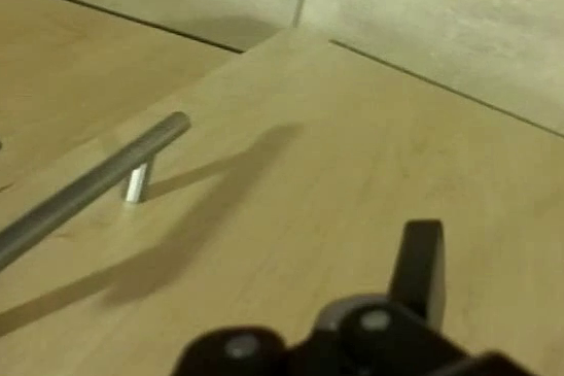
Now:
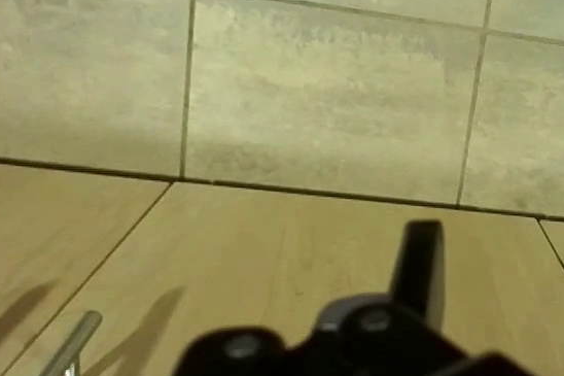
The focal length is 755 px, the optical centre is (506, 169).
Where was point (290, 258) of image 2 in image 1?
[391, 167]
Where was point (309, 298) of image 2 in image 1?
[406, 215]
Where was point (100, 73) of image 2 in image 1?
out of view
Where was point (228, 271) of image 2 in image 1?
[322, 167]
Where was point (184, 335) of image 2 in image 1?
[261, 227]
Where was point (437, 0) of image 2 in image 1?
out of view
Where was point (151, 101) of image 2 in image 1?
out of view
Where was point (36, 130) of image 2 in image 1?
out of view
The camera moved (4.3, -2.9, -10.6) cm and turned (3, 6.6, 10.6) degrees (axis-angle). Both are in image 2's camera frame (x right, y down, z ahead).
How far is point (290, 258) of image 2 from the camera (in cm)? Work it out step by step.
Same point in image 1: (391, 167)
Lens distortion: small
With the camera's turn undone = (391, 167) rotated by (-3, -6.6, -10.6) degrees = (306, 237)
Disparity in y = 237 - 258 = -21 px
Pixels from centre = 237 - 169 = 68 px
Depth = (focal length * move down - pixels from centre * move ahead) / disparity = (755 * (-2.9) - 68 * (-10.6)) / (-21) = (-2189.5 - (-720.8)) / (-21) = -1468.7 / (-21) = 69.9 cm
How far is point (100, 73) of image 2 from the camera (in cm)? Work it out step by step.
Same point in image 1: out of view, so can't triangulate
Depth ~ 90.7 cm
